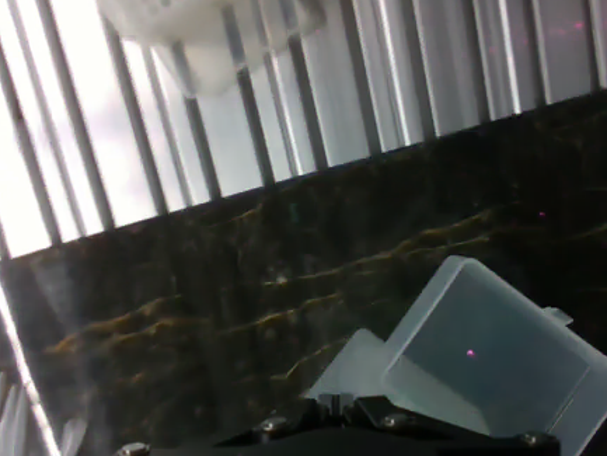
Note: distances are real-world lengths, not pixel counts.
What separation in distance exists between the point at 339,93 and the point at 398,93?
41 mm

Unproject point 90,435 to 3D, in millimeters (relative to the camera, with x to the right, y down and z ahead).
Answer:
(-161, 158, 495)

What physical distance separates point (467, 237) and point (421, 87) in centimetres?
11.3

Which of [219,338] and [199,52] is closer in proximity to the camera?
[199,52]

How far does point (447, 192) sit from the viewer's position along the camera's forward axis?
1.472 ft

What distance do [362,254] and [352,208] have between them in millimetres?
35

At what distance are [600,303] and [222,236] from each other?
0.934 feet

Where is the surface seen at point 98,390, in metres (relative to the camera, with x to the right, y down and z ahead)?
(-0.153, 0.122, 0.488)

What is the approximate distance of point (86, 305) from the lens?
18.74 inches

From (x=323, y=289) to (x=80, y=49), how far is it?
23.5 centimetres

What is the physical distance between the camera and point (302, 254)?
1.516 ft

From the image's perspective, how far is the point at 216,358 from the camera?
480 mm

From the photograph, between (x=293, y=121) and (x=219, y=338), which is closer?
(x=293, y=121)

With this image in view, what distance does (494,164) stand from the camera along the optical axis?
17.44 inches

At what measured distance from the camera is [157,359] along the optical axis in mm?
482

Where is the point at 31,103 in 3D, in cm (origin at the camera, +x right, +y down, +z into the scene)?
(-18.5, -8.5, 45.0)

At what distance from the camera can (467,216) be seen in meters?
0.451

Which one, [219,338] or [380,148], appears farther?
[219,338]

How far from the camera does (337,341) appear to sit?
1.556 ft

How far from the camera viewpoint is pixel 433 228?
0.454 metres

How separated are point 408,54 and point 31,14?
254 millimetres
